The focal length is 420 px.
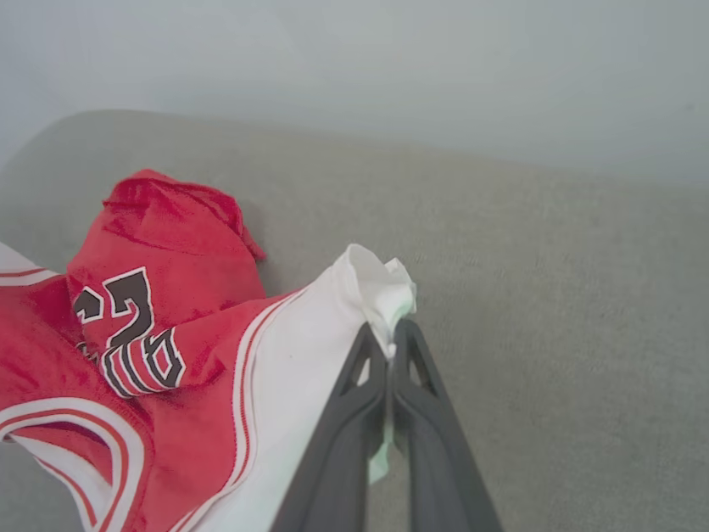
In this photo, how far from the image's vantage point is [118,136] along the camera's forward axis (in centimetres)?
53.1

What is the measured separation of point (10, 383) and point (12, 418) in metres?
0.02

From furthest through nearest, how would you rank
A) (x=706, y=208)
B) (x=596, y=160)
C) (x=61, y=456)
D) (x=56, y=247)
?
1. (x=596, y=160)
2. (x=56, y=247)
3. (x=706, y=208)
4. (x=61, y=456)

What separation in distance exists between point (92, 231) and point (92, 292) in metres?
0.06

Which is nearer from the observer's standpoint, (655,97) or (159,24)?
(655,97)

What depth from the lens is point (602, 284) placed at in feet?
1.02

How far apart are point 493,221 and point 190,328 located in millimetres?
252

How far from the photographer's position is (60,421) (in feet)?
0.83

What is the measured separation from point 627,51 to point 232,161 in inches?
17.72

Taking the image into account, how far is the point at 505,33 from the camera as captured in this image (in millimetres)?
468

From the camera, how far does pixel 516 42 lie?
47.2 centimetres

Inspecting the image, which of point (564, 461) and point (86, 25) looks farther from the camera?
point (86, 25)

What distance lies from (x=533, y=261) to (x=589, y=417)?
12.1 centimetres

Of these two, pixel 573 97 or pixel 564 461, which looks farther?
pixel 573 97

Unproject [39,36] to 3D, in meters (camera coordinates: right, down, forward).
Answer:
(-0.559, -0.408, 0.751)

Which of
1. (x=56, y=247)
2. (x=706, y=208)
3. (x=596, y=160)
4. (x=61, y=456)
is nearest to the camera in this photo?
(x=61, y=456)

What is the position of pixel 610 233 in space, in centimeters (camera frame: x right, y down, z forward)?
(21.3, -2.7, 33.5)

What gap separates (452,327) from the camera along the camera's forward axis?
1.013ft

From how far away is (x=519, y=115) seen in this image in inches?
21.80

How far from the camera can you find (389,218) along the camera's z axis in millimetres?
377

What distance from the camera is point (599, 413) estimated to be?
0.26 meters

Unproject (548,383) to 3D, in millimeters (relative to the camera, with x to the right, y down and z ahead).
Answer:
(131, 80, 276)

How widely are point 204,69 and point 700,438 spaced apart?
0.76 metres
